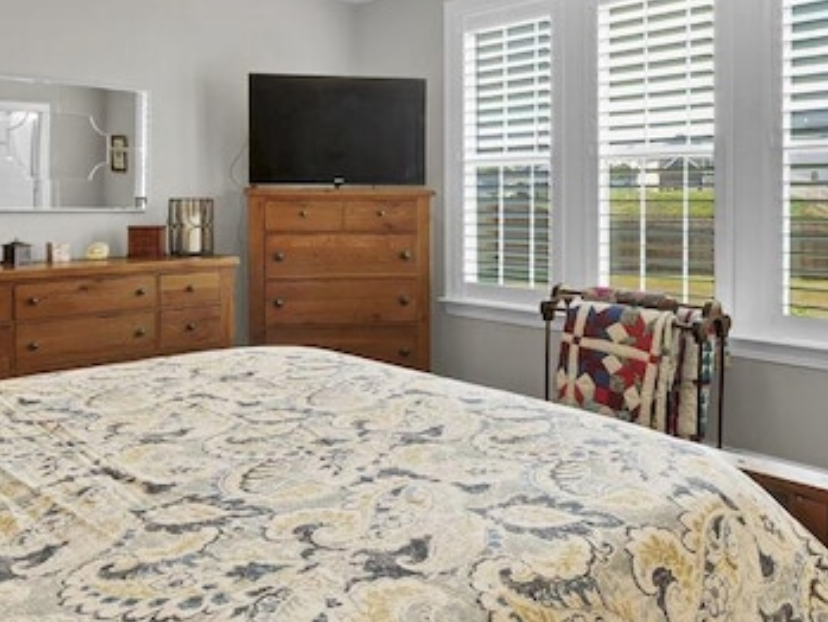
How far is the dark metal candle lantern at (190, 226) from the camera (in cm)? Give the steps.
Opposite edges: (190, 196), (190, 256)
Physical span ≈ 33.9 cm
Span in pixels = 256 - 196 = 60 px
Focal length ≈ 760 px
Distance = focal length * physical span / span in pixels = 760 * 33.9 / 60 = 429.4 cm
